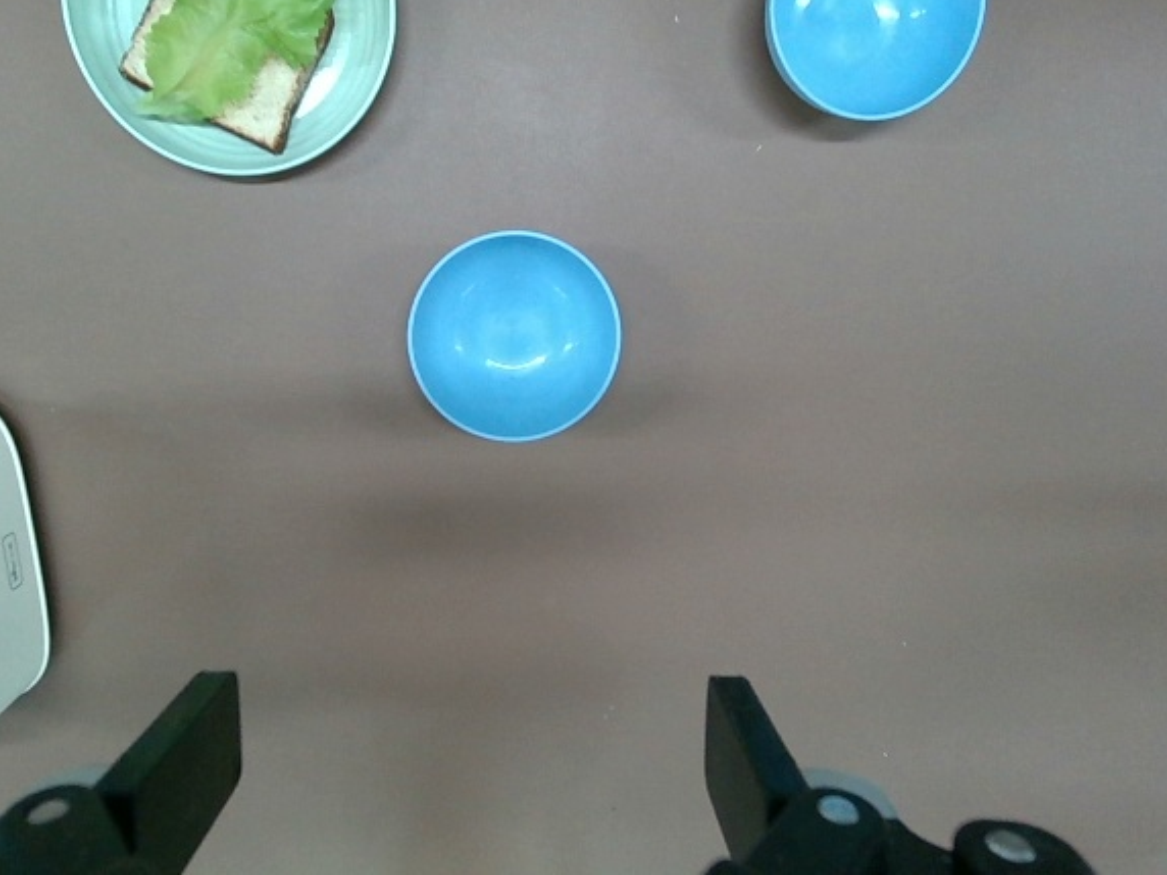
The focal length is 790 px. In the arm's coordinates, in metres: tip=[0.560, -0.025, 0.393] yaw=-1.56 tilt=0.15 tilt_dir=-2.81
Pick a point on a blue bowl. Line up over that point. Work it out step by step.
Blue bowl: at (513, 333)
Spot straight below the gripper: (484, 359)
Gap right in the image: about 0.020 m
Gap up in the image: about 0.017 m
Image right, in the arm's axes = (cos(yaw), sin(yaw)) = (cos(-1.56), sin(-1.56)) = (0.011, -1.000)
Image up, in the arm's axes = (-sin(yaw), cos(yaw)) = (1.000, 0.011)
Move = gap right * image right + gap up * image up = 0.020 * (0.011, -1.000) + 0.017 * (1.000, 0.011) = (0.017, -0.020) m
Goal = tip + move = (0.560, -0.025) + (0.017, -0.020) = (0.577, -0.045) m
Distance to move = sqrt(0.017^2 + (-0.020)^2) = 0.026 m
Lined up before moving (within 0.02 m)? 0.026 >= 0.02, so no
